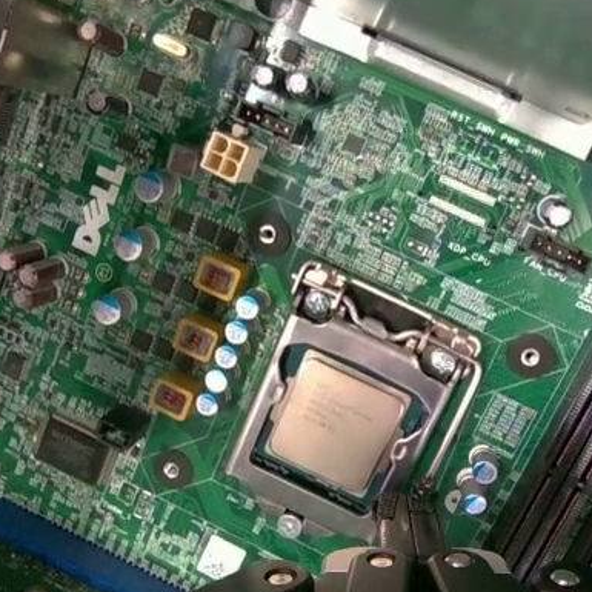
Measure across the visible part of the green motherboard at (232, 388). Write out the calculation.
Actual size: about 15.9 cm
Edges: (151, 572), (375, 67)
Size in pixels = sqrt((375 - 151)^2 + (572 - 67)^2) = 552 px
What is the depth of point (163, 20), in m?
0.156
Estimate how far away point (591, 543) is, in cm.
15.7
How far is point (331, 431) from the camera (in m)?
0.162
